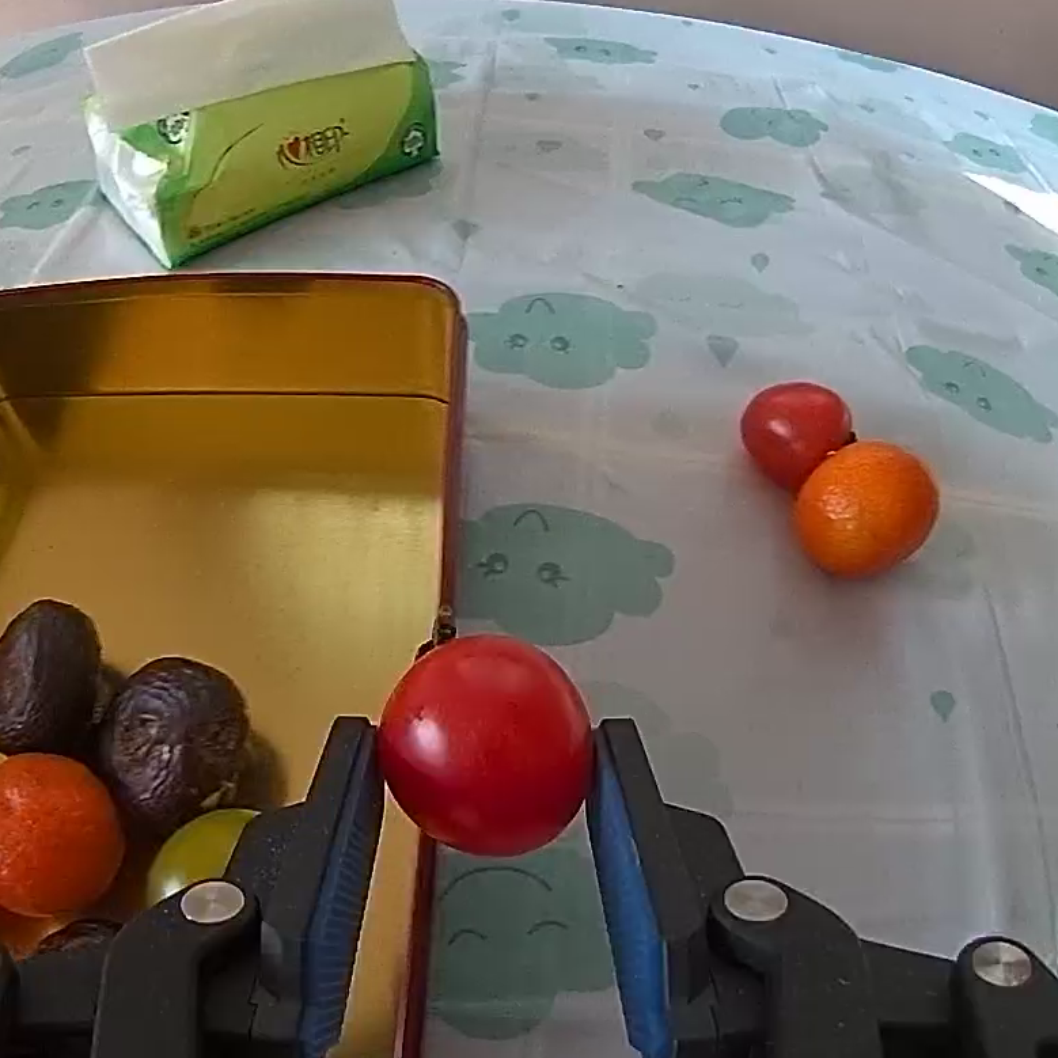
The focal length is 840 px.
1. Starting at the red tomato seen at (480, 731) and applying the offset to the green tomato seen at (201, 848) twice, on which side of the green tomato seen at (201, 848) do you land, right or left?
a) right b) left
b
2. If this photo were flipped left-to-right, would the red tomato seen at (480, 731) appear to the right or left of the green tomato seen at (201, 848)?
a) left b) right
a
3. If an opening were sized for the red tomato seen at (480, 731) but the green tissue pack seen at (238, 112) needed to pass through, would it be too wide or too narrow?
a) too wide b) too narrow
b
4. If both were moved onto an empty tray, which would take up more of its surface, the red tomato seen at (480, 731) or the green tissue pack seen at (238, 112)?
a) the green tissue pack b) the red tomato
a
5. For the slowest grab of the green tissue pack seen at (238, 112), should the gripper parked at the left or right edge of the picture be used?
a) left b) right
b
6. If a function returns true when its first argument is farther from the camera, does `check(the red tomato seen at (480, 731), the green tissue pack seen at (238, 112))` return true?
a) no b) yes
a
